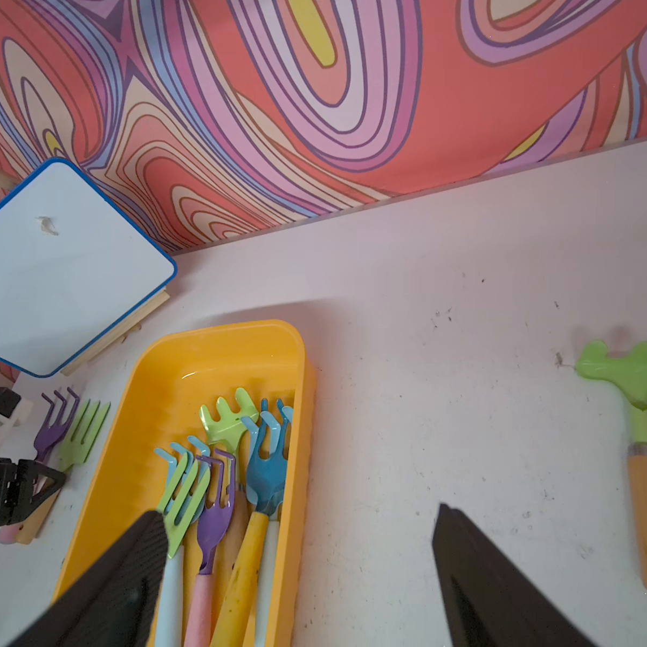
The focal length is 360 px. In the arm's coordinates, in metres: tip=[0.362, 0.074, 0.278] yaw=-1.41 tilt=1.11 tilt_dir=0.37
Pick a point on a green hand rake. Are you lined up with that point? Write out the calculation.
Green hand rake: pixel (634, 370)
Where the gripper would land, going straight down: (434, 575)
Offset right in the image: about 0.186 m
Offset up in the image: about 0.131 m
Image right, in the arm's axes = (cos(yaw), sin(yaw)) = (cos(-1.41), sin(-1.41)) = (0.160, -0.987)
Image up, in the arm's axes = (-sin(yaw), cos(yaw)) = (0.987, 0.160)
Move = offset right * image right + offset up * image up = 0.186 * (0.160, -0.987) + 0.131 * (0.987, 0.160) = (0.159, -0.163) m
Goal = tip + move = (0.362, 0.074) + (0.159, -0.163) = (0.521, -0.089) m
Length of the move = sqrt(0.159^2 + (-0.163)^2) = 0.228 m
Lined up (within 0.02 m)? 0.228 >= 0.02, so no
